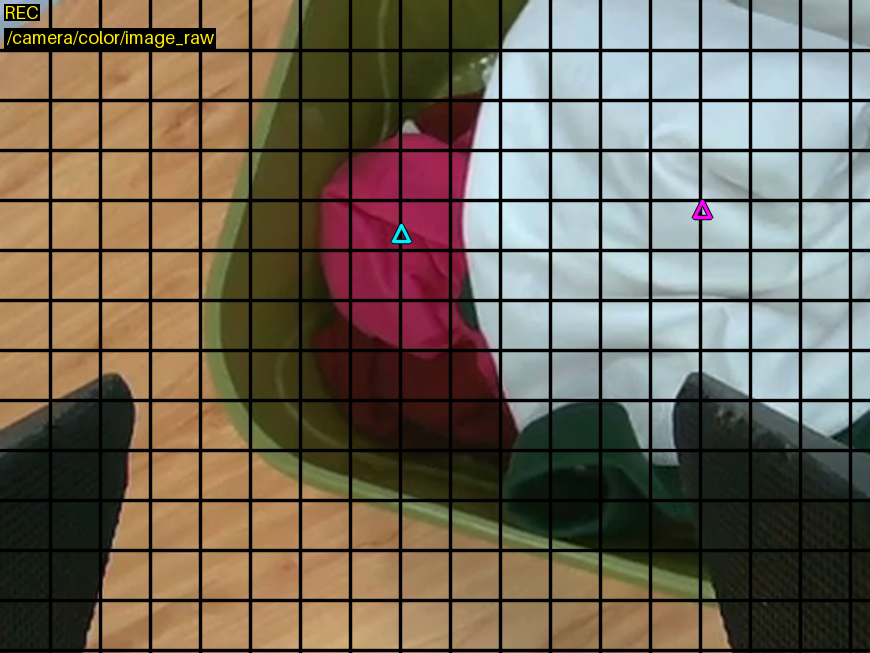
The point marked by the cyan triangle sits 28 cm from the gripper's fingertips.
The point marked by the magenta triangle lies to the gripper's right.
